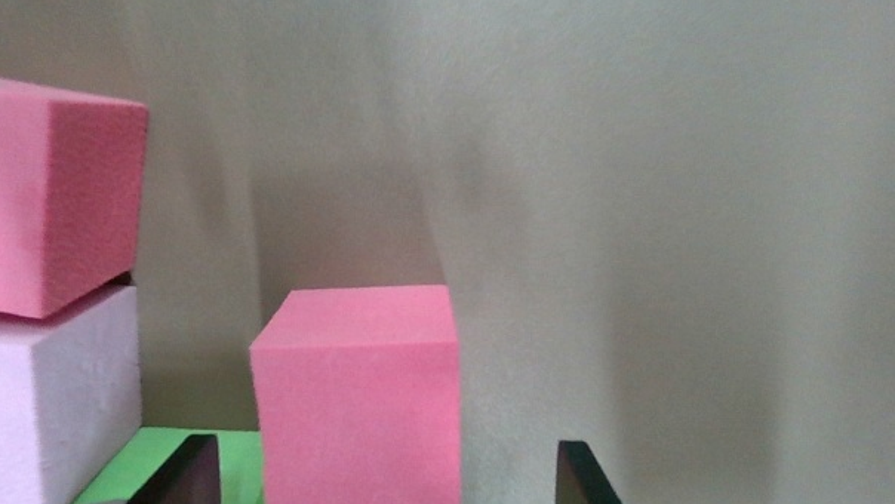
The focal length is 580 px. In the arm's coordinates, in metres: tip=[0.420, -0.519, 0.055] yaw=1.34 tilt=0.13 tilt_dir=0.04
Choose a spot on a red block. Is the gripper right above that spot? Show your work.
Red block: pixel (360, 400)
Where the gripper would land: (389, 459)
Gap right in the image: about -0.007 m
Gap up in the image: about 0.019 m
Image right, in the arm's axes = (cos(yaw), sin(yaw)) = (cos(1.34), sin(1.34)) = (0.229, 0.973)
Image up, in the arm's axes = (-sin(yaw), cos(yaw)) = (-0.973, 0.229)
Move = gap right * image right + gap up * image up = -0.007 * (0.229, 0.973) + 0.019 * (-0.973, 0.229) = (-0.020, -0.002) m
New position = tip + move = (0.420, -0.519) + (-0.020, -0.002) = (0.400, -0.521) m
Length of the move = sqrt((-0.020)^2 + (-0.002)^2) = 0.02010 m
Lined up (within 0.02 m)? 0.02010 >= 0.02, so no
